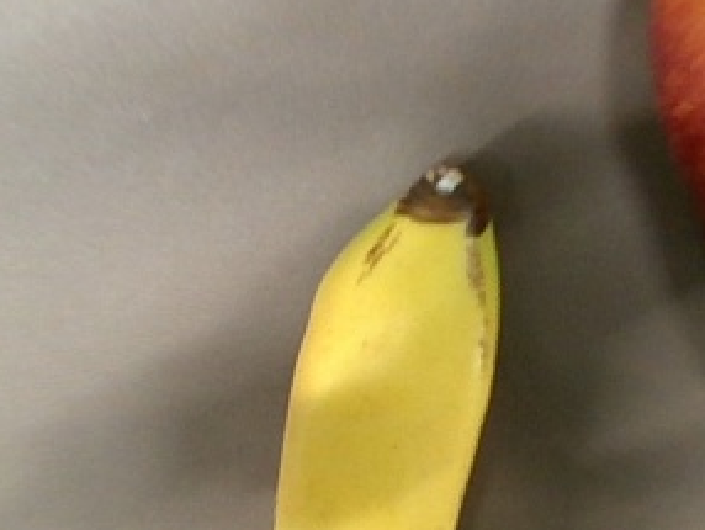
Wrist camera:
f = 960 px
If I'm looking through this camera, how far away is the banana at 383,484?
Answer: 16.7 centimetres
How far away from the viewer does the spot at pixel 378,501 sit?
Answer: 16.8 centimetres
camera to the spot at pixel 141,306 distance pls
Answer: 19.6 centimetres
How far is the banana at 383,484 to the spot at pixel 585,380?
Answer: 5.3 centimetres
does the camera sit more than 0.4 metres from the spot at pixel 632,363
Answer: No
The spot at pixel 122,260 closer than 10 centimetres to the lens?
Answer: No
